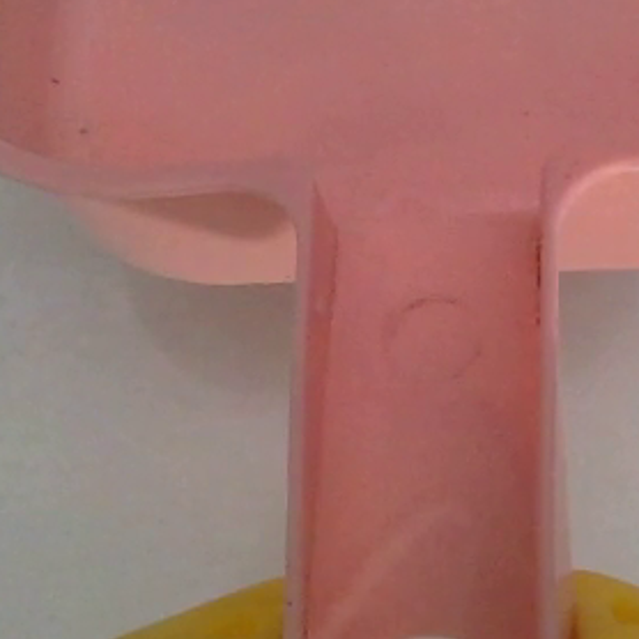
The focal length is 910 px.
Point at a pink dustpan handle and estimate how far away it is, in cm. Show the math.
Pixel: (424, 486)
Endpoints: (289, 515), (563, 523)
Size in pixels = √((563 - 289)² + (523 - 515)²) = 274 px
Actual size ≈ 2.2 cm
Distance = focal length · actual size / size in pixels = 910 · 2.2 / 274 = 7.3 cm
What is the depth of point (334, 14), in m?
0.150
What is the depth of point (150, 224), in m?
0.097
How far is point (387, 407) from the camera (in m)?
0.078
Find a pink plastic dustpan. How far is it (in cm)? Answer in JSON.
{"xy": [527, 8], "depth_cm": 14.9}
